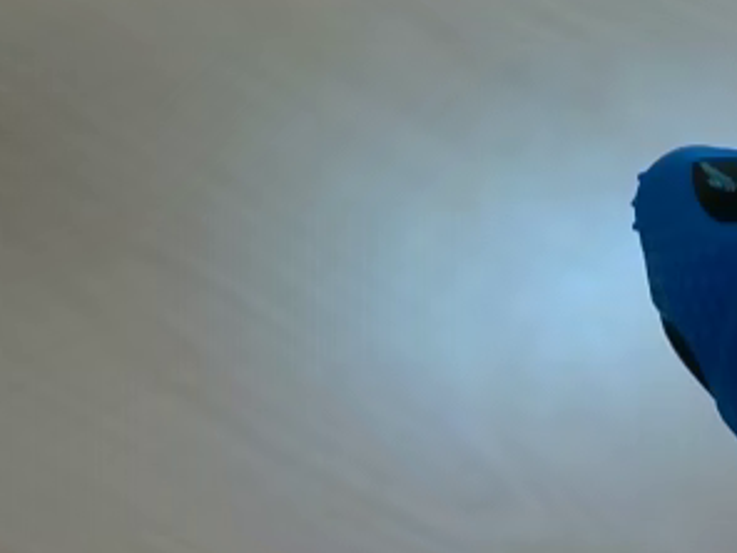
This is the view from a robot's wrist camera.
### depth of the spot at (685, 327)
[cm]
approximately 10.8 cm

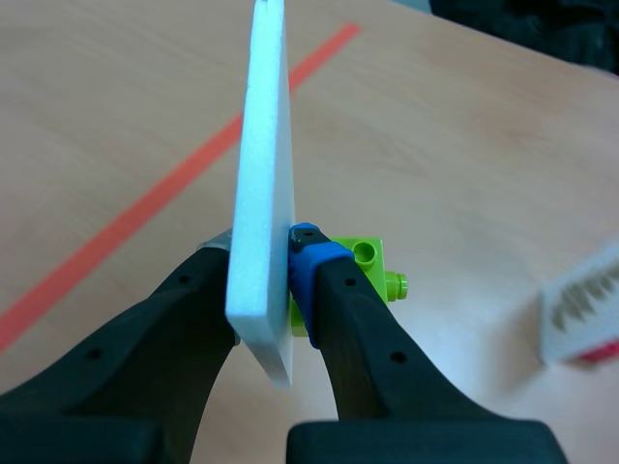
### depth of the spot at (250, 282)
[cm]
approximately 7.0 cm

